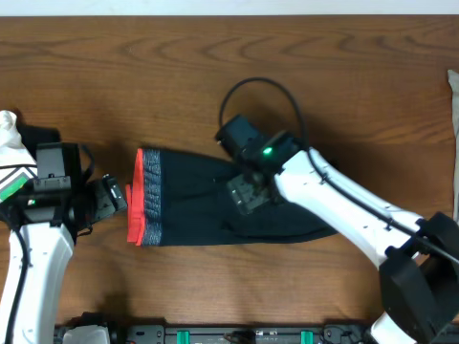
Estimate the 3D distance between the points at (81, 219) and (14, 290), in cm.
14.6
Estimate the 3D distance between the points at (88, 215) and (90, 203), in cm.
2.2
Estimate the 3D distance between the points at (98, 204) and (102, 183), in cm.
3.4
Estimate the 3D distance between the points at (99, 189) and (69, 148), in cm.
11.9
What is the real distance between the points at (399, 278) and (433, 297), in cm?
5.4
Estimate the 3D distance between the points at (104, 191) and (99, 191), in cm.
0.8
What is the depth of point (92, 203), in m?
0.702
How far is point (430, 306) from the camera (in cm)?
44.6
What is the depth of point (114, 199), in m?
0.752
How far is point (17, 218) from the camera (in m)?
0.535
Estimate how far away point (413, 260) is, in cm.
43.1
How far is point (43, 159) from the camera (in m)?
0.608
